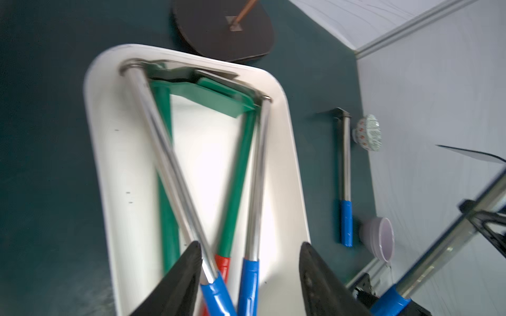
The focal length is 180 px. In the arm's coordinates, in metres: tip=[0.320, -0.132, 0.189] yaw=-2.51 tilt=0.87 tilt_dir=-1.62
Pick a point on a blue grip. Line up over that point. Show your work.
Blue grip: at (218, 302)
Going straight down, the gripper lands at: (183, 218)
Offset right in the picture ≈ 0.043 m
Offset up in the picture ≈ -0.088 m
Picture right, in the arm's axes = (cos(yaw), sin(yaw)) = (cos(-2.51), sin(-2.51)) = (-0.807, -0.590)
Picture up, in the arm's axes = (-sin(yaw), cos(yaw)) = (0.590, -0.807)
Move = offset right × picture right + offset up × picture up = 0.043 × (-0.807, -0.590) + (-0.088) × (0.590, -0.807) = (-0.087, 0.046) m
Goal = tip + move = (0.320, -0.132) + (-0.087, 0.046) = (0.233, -0.086) m
Distance to move = √((-0.087)² + 0.046²) = 0.098 m
Lined up before the move (within 0.02 m)? 0.098 ≥ 0.02, so no
